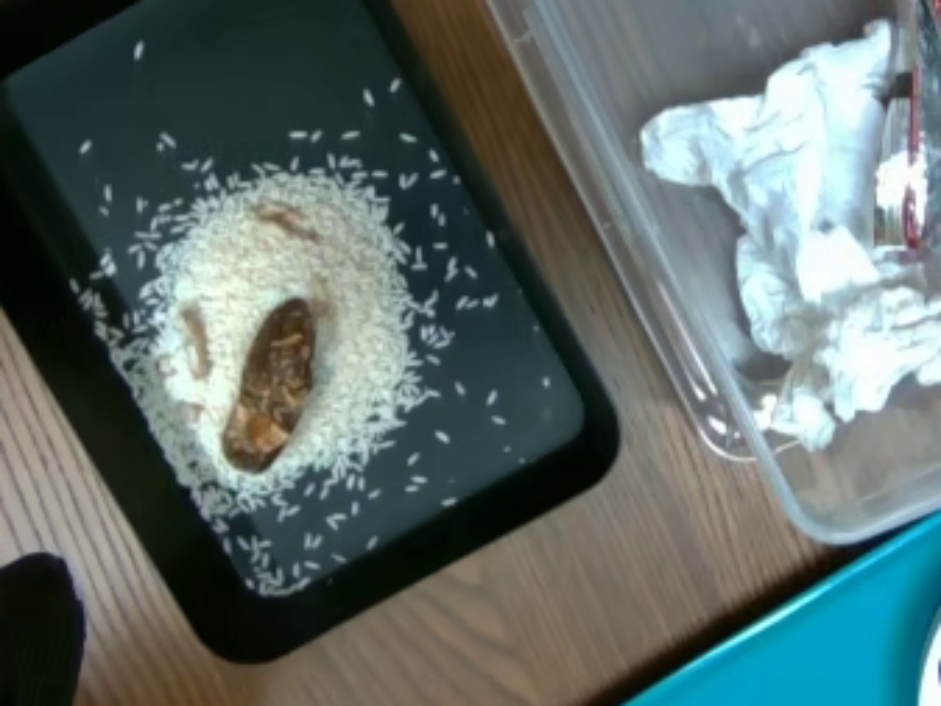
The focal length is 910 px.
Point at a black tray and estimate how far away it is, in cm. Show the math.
Pixel: (269, 34)
Edges: (48, 381), (467, 147)
Span in the image = sqrt((467 - 48)^2 + (381 - 147)^2) = 480 px
Actual span ≈ 19.3 cm
Depth = focal length * actual span / span in the image = 910 * 19.3 / 480 = 36.6 cm
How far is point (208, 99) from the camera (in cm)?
37.1
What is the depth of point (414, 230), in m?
0.379
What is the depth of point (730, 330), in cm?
38.5
